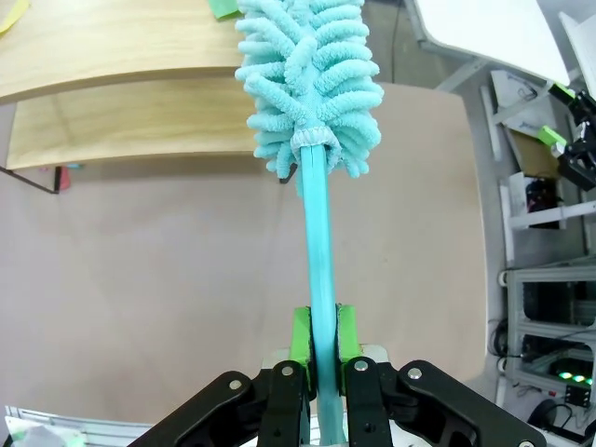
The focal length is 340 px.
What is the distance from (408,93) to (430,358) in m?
0.520

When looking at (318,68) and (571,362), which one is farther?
(571,362)

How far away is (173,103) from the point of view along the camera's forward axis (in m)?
0.367

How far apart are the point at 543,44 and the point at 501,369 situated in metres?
1.626

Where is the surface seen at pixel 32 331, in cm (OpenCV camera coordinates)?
(-47.3, 17.8, 43.5)

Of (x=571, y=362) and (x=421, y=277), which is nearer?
(x=421, y=277)

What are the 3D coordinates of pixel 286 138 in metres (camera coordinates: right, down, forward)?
(-0.007, -0.036, 0.132)

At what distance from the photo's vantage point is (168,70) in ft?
0.627

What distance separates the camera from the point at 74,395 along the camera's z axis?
0.441 meters

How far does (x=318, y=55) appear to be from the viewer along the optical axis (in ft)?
0.392

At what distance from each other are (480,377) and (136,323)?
5.809ft

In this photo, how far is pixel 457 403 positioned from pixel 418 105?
25.58 inches

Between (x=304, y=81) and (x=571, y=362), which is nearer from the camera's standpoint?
(x=304, y=81)

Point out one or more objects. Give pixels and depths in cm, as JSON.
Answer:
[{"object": "teal microfibre duster", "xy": [306, 84], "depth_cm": 12.1}]

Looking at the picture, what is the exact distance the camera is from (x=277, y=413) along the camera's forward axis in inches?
3.26

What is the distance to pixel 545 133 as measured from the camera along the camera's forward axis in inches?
13.05

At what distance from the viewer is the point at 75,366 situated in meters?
0.449

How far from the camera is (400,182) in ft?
1.959
